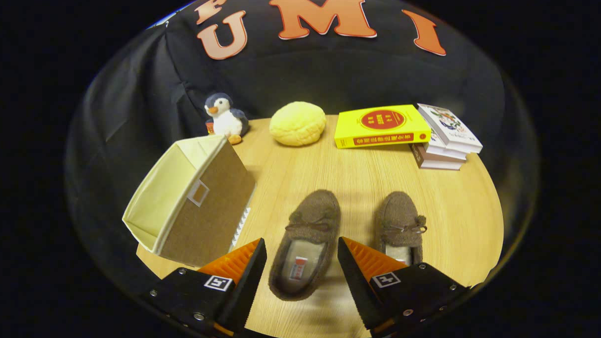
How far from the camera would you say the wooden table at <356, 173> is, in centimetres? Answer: 37.9cm
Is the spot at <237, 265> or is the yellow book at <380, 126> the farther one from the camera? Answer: the yellow book at <380, 126>
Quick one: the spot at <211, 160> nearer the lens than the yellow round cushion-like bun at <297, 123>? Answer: yes
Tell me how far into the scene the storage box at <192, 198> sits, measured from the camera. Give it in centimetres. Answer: 20.5cm
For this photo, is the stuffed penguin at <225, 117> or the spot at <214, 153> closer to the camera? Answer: the spot at <214, 153>
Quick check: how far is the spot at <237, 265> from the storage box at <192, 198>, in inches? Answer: 6.7in
